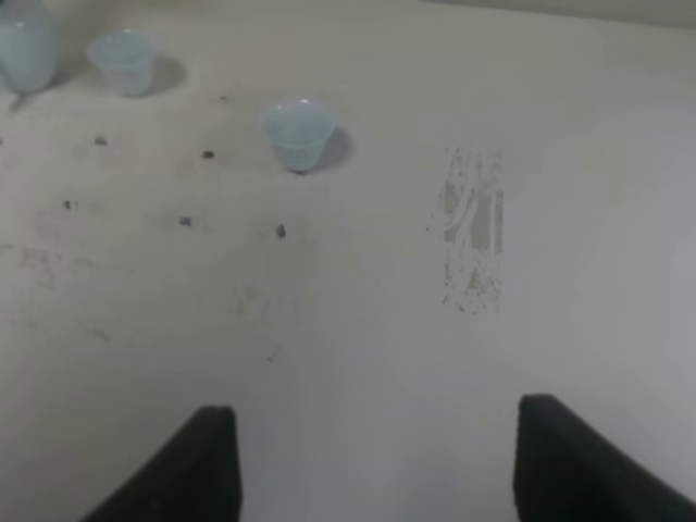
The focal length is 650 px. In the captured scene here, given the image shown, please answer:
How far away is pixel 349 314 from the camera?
1.469 feet

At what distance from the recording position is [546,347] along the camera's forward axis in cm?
43.2

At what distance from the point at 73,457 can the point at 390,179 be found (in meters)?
0.45

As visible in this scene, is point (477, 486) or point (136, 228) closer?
point (477, 486)

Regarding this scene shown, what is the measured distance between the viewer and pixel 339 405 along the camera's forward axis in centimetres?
40.5

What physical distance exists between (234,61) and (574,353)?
1.362 feet

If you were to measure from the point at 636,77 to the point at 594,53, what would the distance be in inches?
1.95

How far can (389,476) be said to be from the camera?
37.7 centimetres

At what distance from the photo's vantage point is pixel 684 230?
1.638ft

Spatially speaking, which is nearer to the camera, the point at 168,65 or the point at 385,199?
the point at 385,199

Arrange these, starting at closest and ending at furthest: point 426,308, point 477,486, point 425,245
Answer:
point 477,486, point 426,308, point 425,245

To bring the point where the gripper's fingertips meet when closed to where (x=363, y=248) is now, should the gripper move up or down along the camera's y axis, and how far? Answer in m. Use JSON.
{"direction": "up", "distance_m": 0.043}

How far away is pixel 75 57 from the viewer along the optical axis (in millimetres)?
637

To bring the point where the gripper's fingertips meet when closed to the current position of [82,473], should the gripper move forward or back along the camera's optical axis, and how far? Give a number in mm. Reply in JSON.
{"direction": "back", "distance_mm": 22}

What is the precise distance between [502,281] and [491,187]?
9.5cm

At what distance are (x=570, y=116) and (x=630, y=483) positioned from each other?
0.53m

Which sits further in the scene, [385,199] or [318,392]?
[385,199]

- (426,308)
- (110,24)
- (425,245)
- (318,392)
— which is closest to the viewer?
(318,392)

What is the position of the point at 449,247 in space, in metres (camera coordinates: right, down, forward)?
(0.077, -0.013, 0.487)

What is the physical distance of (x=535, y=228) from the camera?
499 mm

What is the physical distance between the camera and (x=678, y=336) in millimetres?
438

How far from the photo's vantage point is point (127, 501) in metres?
0.11

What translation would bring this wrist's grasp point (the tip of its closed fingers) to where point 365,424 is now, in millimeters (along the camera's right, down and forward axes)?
(8, 66, 277)

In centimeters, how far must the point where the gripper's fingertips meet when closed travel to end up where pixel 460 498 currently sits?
27.5

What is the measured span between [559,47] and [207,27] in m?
0.35

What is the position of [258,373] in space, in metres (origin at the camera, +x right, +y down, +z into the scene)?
(-0.056, 0.069, 0.418)

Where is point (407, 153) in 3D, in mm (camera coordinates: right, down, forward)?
(52, -94, 553)
